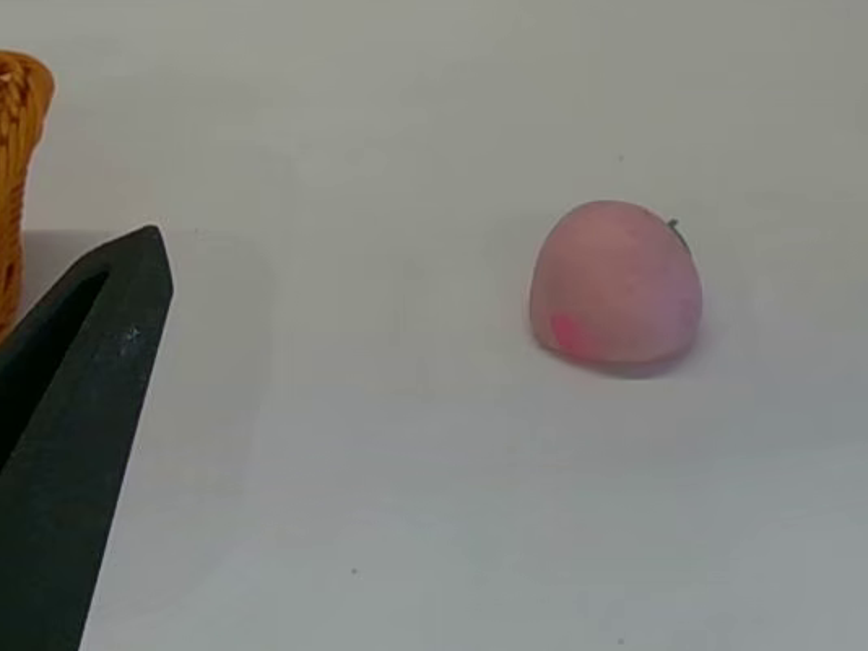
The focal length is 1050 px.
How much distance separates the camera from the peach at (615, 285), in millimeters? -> 378 millimeters
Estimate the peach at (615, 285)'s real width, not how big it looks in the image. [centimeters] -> 6.4 centimeters
